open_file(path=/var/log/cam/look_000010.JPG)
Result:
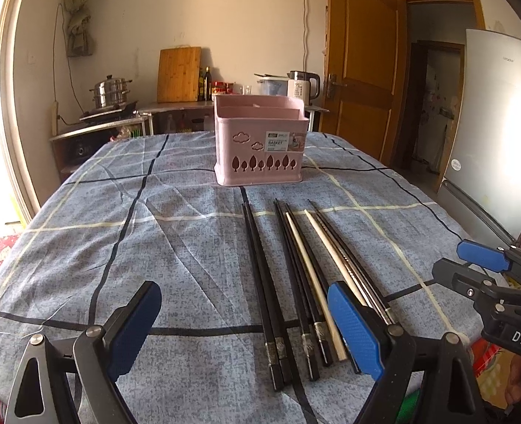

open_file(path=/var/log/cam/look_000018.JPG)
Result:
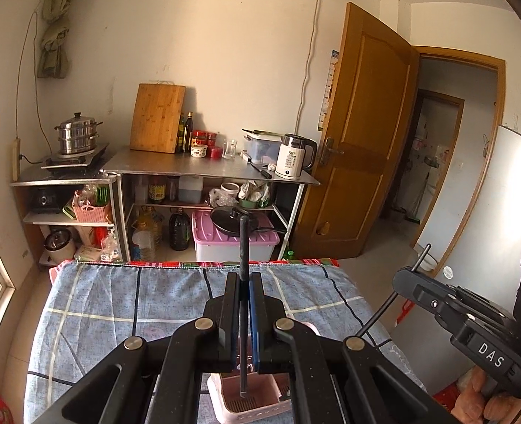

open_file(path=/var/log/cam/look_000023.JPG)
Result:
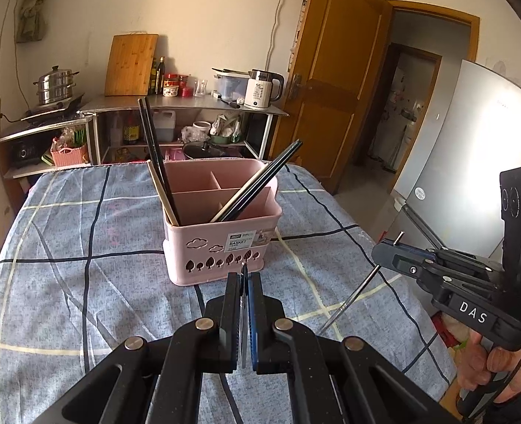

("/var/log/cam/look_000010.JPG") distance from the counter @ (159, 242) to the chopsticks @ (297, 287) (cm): 15
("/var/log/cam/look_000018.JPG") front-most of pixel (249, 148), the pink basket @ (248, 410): pink basket @ (248, 410)
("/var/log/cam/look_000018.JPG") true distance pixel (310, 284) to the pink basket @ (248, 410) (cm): 40
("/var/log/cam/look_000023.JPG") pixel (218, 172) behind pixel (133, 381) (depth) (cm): 27
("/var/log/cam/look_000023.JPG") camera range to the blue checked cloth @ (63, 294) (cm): 21
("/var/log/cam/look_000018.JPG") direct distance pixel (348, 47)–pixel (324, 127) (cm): 56
